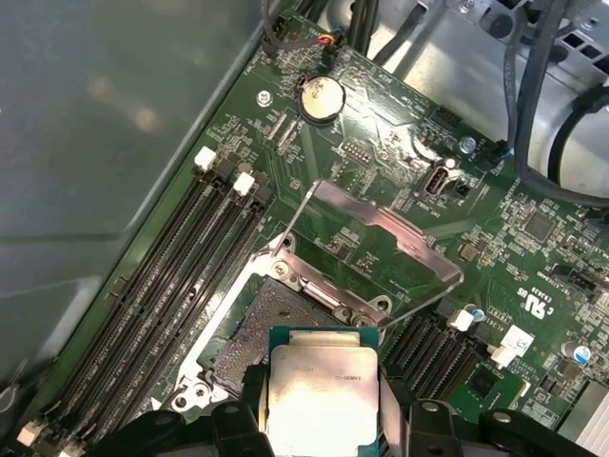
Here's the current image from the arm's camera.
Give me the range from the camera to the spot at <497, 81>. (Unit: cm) About 19.6 cm.
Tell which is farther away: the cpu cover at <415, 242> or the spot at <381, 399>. The cpu cover at <415, 242> is further away.
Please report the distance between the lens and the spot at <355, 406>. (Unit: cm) Its depth is about 15.0 cm.
